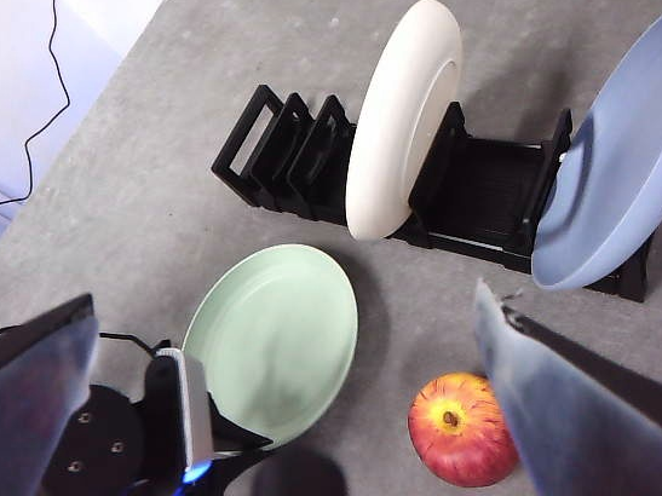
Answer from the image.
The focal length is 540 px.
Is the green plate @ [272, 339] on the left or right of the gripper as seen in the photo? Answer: left
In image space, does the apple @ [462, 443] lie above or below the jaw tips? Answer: below
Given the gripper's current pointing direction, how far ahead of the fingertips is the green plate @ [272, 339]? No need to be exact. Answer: 332 mm
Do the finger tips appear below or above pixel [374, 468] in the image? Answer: above
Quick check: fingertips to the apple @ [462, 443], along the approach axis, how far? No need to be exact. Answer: 152 mm
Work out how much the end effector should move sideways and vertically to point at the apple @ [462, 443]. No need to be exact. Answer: right by 109 mm / down by 194 mm
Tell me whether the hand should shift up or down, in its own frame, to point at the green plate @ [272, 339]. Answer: down
